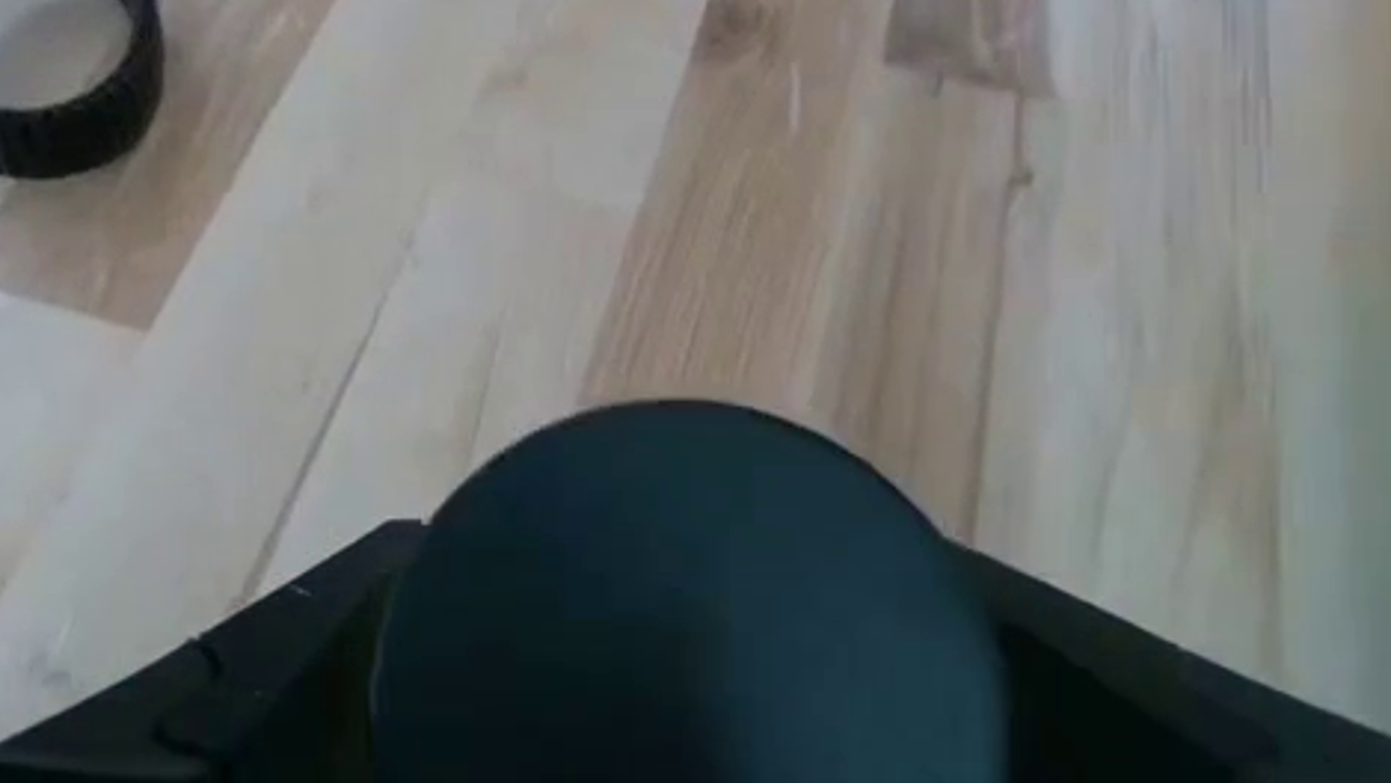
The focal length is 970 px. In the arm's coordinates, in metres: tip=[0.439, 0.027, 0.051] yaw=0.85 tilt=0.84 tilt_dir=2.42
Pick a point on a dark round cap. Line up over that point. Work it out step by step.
Dark round cap: at (689, 662)
Going straight down, the gripper lands at: (656, 562)
Error right in the picture ≈ -0.001 m
Error up in the picture ≈ -0.020 m
Picture right, in the arm's axes = (cos(yaw), sin(yaw)) = (cos(0.85), sin(0.85)) = (0.660, 0.751)
Picture up, in the arm's axes = (-sin(yaw), cos(yaw)) = (-0.751, 0.660)
Move = error right · picture right + error up · picture up = -0.001 · (0.660, 0.751) + (-0.020) · (-0.751, 0.660) = (0.014, -0.014) m
New position = tip + move = (0.439, 0.027) + (0.014, -0.014) = (0.453, 0.013) m
Distance to move = √(0.014² + (-0.014)²) = 0.01980 m
Already lined up (within 0.02 m)? 0.01980 < 0.02, so yes
